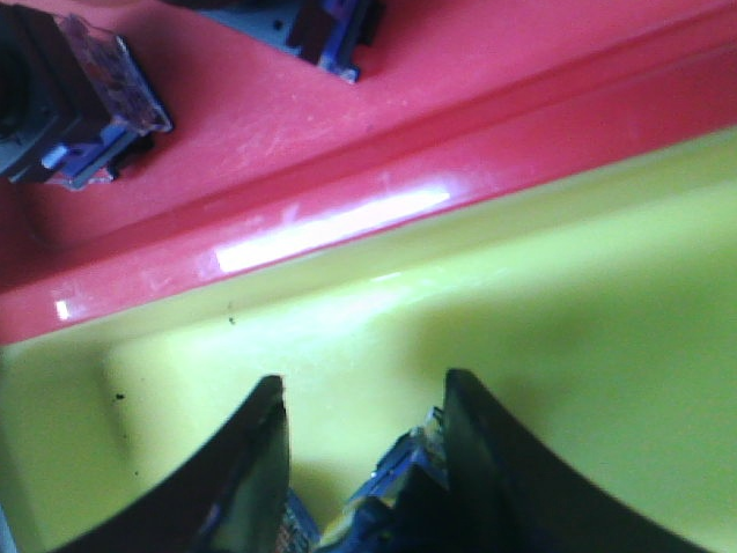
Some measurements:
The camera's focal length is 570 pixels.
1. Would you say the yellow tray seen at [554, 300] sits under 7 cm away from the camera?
Nope
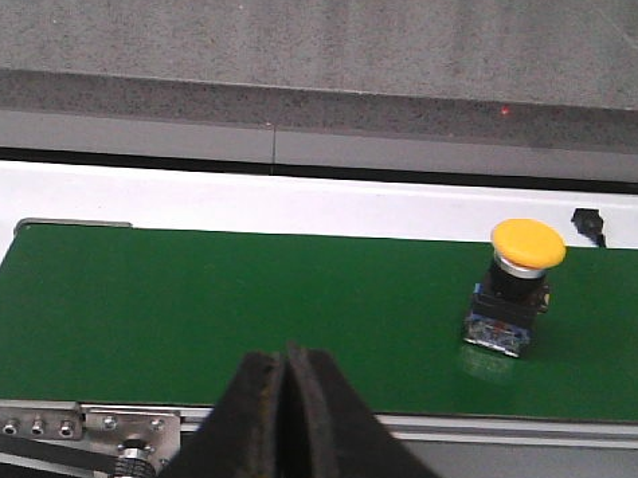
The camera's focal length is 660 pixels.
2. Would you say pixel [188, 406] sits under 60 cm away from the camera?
Yep
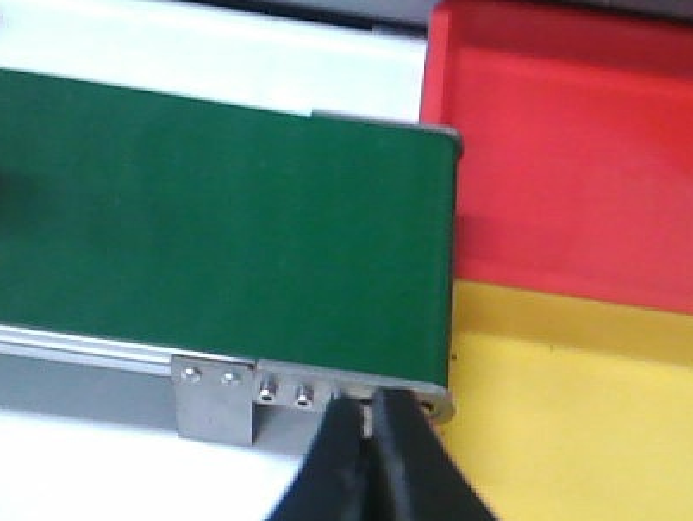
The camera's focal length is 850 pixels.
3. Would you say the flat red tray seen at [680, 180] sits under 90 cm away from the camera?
Yep
